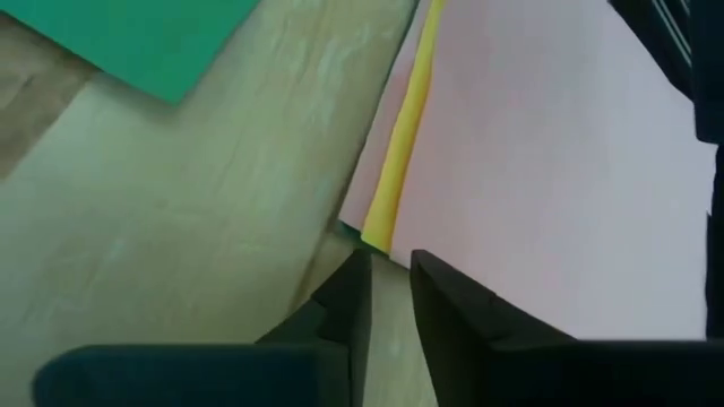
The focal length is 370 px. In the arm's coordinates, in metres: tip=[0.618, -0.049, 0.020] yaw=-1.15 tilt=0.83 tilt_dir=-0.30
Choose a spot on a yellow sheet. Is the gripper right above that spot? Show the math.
Yellow sheet: at (378, 230)
Where the gripper would land: (365, 271)
Error right in the image ≈ 0.003 m
Error up in the image ≈ 0.014 m
Image right, in the arm's axes = (cos(yaw), sin(yaw)) = (cos(-1.15), sin(-1.15)) = (0.408, -0.913)
Image up, in the arm's axes = (-sin(yaw), cos(yaw)) = (0.913, 0.408)
Move = error right · image right + error up · image up = 0.003 · (0.408, -0.913) + 0.014 · (0.913, 0.408) = (0.014, 0.003) m
New position = tip + move = (0.618, -0.049) + (0.014, 0.003) = (0.632, -0.046) m
Distance to move = √(0.014² + 0.003²) = 0.014 m
Lined up (within 0.02 m)? 0.014 < 0.02, so yes
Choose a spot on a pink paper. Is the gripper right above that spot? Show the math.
Pink paper: at (363, 185)
Where the gripper would land: (365, 271)
Error right in the image ≈ -0.003 m
Error up in the image ≈ 0.029 m
Image right, in the arm's axes = (cos(yaw), sin(yaw)) = (cos(-1.15), sin(-1.15)) = (0.408, -0.913)
Image up, in the arm's axes = (-sin(yaw), cos(yaw)) = (0.913, 0.408)
Move = error right · image right + error up · image up = -0.003 · (0.408, -0.913) + 0.029 · (0.913, 0.408) = (0.025, 0.015) m
New position = tip + move = (0.618, -0.049) + (0.025, 0.015) = (0.643, -0.034) m
Distance to move = √(0.025² + 0.015²) = 0.029 m
Lined up (within 0.02 m)? 0.029 ≥ 0.02, so no
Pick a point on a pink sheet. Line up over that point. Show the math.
Pink sheet: at (557, 192)
Where the gripper would land: (365, 271)
Error right in the image ≈ 0.120 m
Error up in the image ≈ 0.045 m
Image right, in the arm's axes = (cos(yaw), sin(yaw)) = (cos(-1.15), sin(-1.15)) = (0.408, -0.913)
Image up, in the arm's axes = (-sin(yaw), cos(yaw)) = (0.913, 0.408)
Move = error right · image right + error up · image up = 0.120 · (0.408, -0.913) + 0.045 · (0.913, 0.408) = (0.090, -0.091) m
New position = tip + move = (0.618, -0.049) + (0.090, -0.091) = (0.708, -0.140) m
Distance to move = √(0.090² + (-0.091)²) = 0.128 m
Lined up to begin with (within 0.02 m)? 0.128 ≥ 0.02, so no
